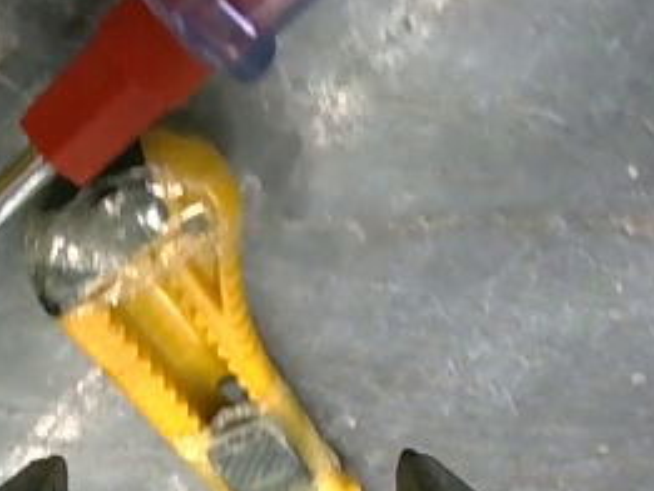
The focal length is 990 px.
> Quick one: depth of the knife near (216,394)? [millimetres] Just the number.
165
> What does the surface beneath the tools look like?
It is grey and mottled, with pale scuffs and small specks.
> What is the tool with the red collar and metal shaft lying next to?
The yellow utility knife
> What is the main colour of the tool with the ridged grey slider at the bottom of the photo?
Yellow
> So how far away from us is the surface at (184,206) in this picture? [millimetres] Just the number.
130
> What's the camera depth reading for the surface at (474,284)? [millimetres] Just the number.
176
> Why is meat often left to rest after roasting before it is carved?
Resting helps the meat hold on to its juices when it is cut.
